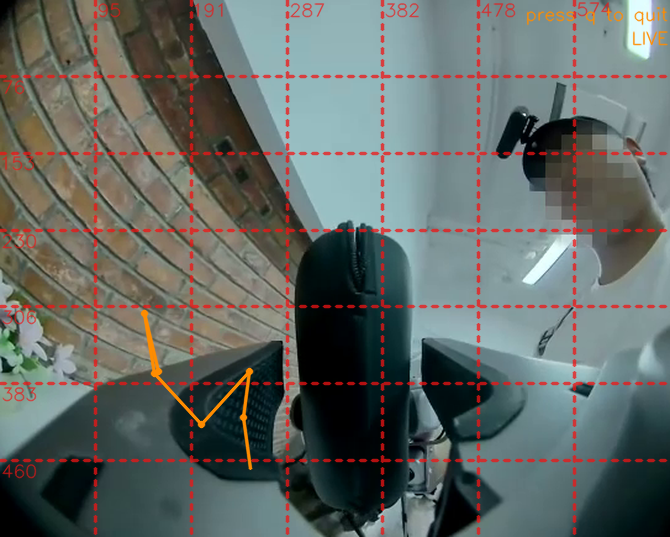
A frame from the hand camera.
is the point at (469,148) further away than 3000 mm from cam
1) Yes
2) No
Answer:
2)
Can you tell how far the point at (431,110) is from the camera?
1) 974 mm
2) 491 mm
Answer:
1)
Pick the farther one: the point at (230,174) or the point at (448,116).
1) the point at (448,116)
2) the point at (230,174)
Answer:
1)
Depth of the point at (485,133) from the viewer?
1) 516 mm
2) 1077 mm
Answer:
2)
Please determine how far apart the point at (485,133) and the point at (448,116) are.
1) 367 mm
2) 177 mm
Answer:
1)
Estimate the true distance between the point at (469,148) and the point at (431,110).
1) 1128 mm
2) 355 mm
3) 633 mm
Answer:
3)
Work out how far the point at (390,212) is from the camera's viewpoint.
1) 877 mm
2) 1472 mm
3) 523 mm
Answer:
1)
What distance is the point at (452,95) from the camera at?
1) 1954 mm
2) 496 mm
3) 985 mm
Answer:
3)
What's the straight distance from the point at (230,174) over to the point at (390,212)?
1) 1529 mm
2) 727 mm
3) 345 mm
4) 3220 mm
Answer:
2)
